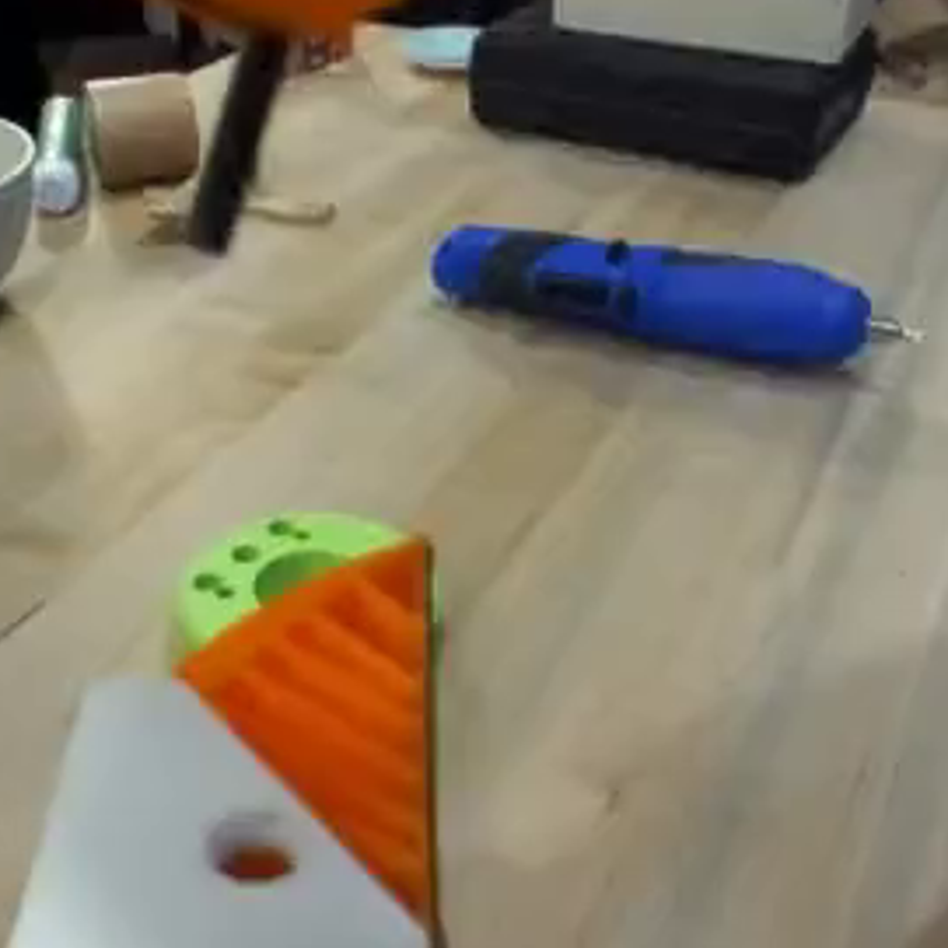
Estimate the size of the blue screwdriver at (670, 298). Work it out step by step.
Real size ≈ 23.2 cm
Endpoints: (431, 267), (913, 331)
Size in pixels = √((913 - 431)² + (331 - 267)²) = 486 px
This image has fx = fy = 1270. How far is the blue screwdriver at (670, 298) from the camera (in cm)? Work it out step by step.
Distance from the camera = focal length · real size / size in pixels = 1270 · 23.2 / 486 = 60.6 cm
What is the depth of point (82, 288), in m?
0.654
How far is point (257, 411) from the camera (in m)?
0.556
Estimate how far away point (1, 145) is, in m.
0.647
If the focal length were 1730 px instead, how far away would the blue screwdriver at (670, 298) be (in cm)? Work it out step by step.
Distance from the camera = focal length · real size / size in pixels = 1730 · 23.2 / 486 = 82.6 cm
